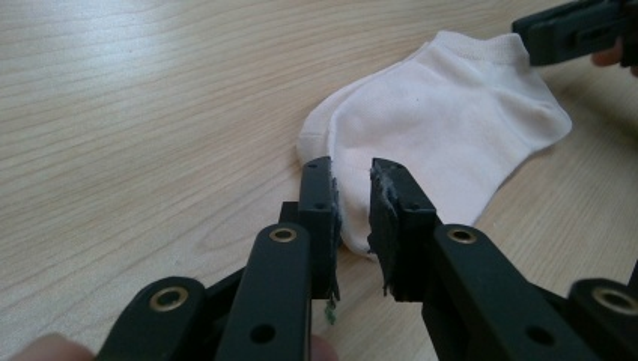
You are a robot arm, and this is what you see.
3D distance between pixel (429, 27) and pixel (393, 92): 12.1 cm
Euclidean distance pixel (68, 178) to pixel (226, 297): 8.4 cm
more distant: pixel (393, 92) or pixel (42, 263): pixel (393, 92)
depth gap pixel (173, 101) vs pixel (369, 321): 2.6 cm
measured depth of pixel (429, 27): 24.7 cm
